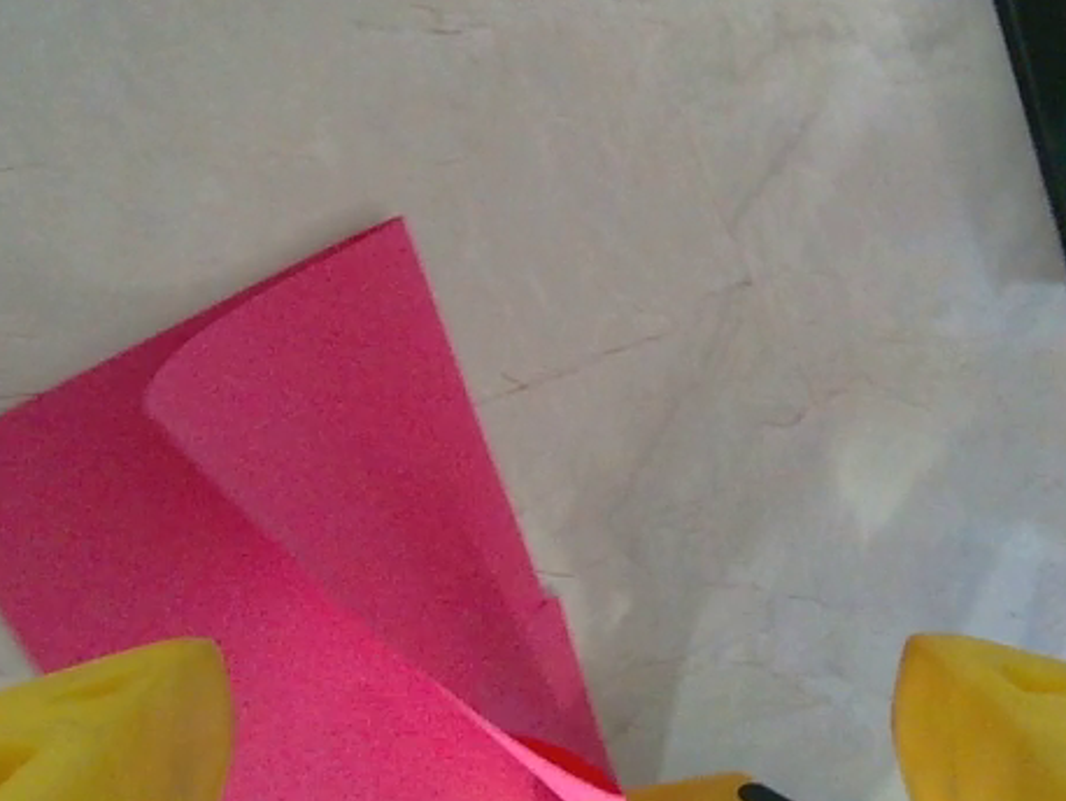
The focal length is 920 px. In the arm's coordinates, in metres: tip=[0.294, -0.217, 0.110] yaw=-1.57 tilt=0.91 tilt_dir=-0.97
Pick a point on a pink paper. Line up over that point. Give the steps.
Pink paper: at (268, 483)
Where the gripper would land: (164, 551)
Error right in the image ~ 0.019 m
Error up in the image ~ 0.010 m
Image right, in the arm's axes = (cos(yaw), sin(yaw)) = (cos(-1.57), sin(-1.57)) = (0.001, -1.000)
Image up, in the arm's axes = (-sin(yaw), cos(yaw)) = (1.000, 0.001)
Move = error right * image right + error up * image up = 0.019 * (0.001, -1.000) + 0.010 * (1.000, 0.001) = (0.010, -0.019) m
Target = tip + move = (0.294, -0.217) + (0.010, -0.019) = (0.304, -0.236) m
Distance to move = sqrt(0.010**2 + (-0.019)**2) = 0.021 m
Already lined up (within 0.02 m)? 0.021 >= 0.02, so no
